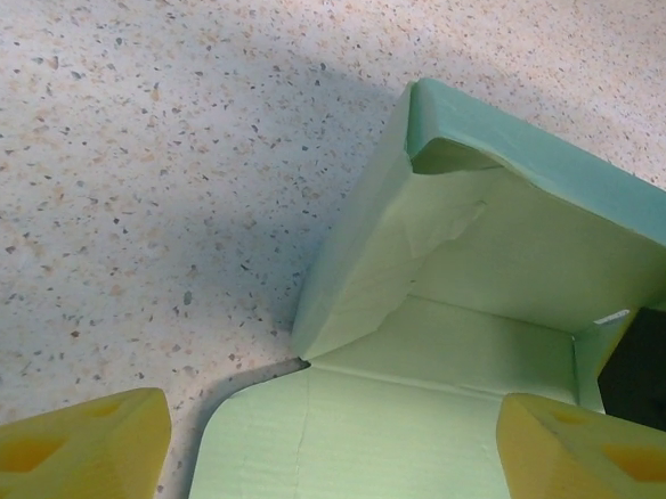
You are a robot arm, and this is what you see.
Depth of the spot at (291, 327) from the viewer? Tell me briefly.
Looks like 19.0 cm.
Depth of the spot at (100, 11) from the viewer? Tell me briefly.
Looks like 19.6 cm.
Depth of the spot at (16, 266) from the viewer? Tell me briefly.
Looks like 15.7 cm.
